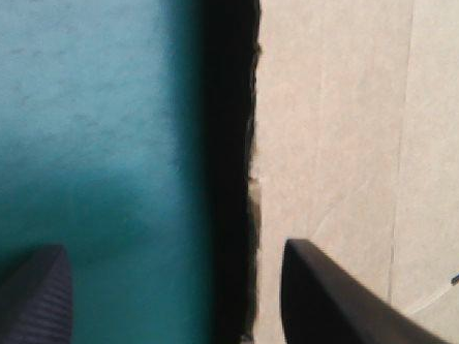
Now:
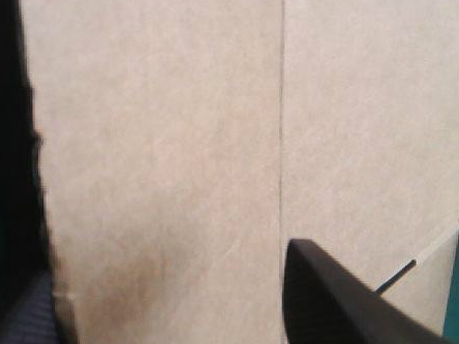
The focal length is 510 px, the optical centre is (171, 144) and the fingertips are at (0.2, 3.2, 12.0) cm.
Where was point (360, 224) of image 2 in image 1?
out of view
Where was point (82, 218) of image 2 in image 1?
[274, 120]
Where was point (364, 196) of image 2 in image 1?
out of view
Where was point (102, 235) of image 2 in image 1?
[284, 138]
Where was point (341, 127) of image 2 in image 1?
[451, 104]
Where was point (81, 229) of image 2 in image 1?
[272, 129]
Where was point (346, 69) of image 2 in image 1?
out of view
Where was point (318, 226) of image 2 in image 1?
[426, 192]
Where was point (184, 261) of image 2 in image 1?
[330, 184]
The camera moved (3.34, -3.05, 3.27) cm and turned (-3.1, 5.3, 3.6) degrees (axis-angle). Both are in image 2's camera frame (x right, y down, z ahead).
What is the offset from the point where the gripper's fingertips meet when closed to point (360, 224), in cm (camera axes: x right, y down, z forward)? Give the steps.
Match in image 1: out of view, so can't triangulate
Depth ≈ 22.3 cm
Right of the camera = (x - centre x) × depth / focal length = (360 - 171) × 22.3 / 510 = 8.3 cm
Down from the camera = (y - centre y) × depth / focal length = (224 - 144) × 22.3 / 510 = 3.5 cm
From the fingertips = (right, down, depth) - fingertips = (8.3, 3.5, 22.3) - (0.2, 3.2, 12.0) = (8.1, 0.3, 10.3) cm
Between the fingers? no
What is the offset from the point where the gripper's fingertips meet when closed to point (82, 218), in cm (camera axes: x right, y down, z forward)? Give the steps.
Match in image 1: (274, 120)
Lens distortion: small
Corrected for the turn = (274, 120) rotated by (3.1, -5.3, -3.6) degrees = (223, 88)
Parallax in x = 223 - 82 = 141 px
Pixels from centre = 223 - 171 = 52 px
Depth = (focal length × move right - pixels from centre × move ahead) / parallax = (510 × 3.34 - 52 × 3.27) / 141 = (1703.4 - 170.04) / 141 = 1533.36 / 141 = 10.9 cm
Right of the camera = (x - centre x) × depth / focal length = (82 - 171) × 10.9 / 510 = -1.9 cm
Down from the camera = (y - centre y) × depth / focal length = (218 - 144) × 10.9 / 510 = 1.6 cm
From the fingertips = (right, down, depth) - fingertips = (-1.9, 1.6, 10.9) - (0.2, 3.2, 12.0) = (-2.1, -1.6, -1.1) cm
Between the fingers? no
